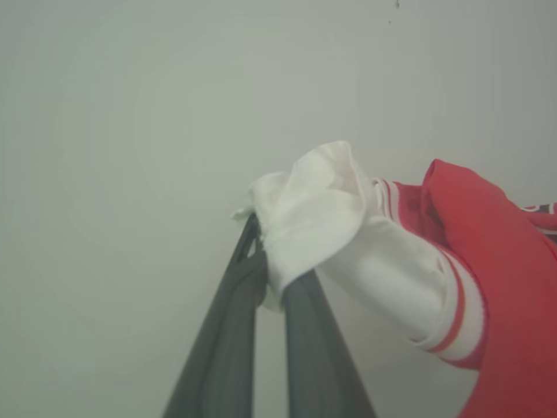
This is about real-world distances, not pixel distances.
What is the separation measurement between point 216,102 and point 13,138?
0.20 metres

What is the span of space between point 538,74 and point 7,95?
1.671 ft

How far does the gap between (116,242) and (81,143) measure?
104 mm

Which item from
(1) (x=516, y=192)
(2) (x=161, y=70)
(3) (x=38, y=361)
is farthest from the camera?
(3) (x=38, y=361)

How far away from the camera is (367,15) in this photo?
253 mm

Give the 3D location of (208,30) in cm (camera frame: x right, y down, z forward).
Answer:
(-6.3, -15.8, 24.5)

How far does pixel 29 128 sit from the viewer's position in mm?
262

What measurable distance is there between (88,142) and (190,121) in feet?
0.33

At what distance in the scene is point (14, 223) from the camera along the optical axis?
0.936ft

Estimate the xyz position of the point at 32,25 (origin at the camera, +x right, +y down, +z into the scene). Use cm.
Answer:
(-22.3, -16.6, 24.0)

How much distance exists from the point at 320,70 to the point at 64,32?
9.19 inches

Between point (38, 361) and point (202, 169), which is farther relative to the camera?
point (38, 361)

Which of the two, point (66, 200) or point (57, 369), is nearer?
point (66, 200)

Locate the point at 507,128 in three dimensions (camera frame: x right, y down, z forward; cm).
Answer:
(22.6, -7.9, 27.1)

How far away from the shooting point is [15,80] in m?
0.25

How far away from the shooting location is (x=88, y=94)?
256 mm

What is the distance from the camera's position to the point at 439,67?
10.11 inches

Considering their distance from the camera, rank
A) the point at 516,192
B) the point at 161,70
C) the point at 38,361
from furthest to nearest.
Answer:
the point at 38,361 > the point at 516,192 > the point at 161,70

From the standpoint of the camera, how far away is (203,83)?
0.26 m

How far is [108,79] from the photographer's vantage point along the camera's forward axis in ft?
0.83

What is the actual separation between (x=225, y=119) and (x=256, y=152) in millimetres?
42

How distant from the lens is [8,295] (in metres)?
0.31

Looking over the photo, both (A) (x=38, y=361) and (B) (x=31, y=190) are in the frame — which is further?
(A) (x=38, y=361)
